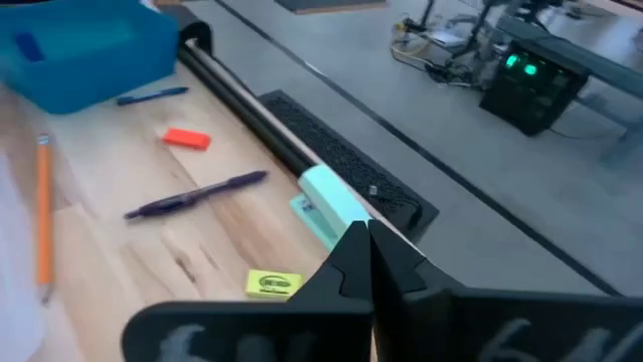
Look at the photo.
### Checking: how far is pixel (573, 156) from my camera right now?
Approx. 2.261m

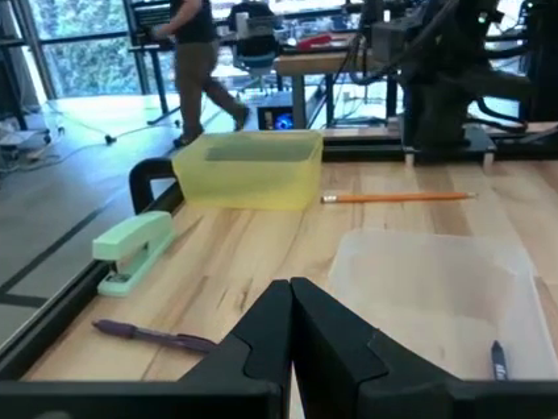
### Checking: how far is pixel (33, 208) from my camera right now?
Approx. 2.690m

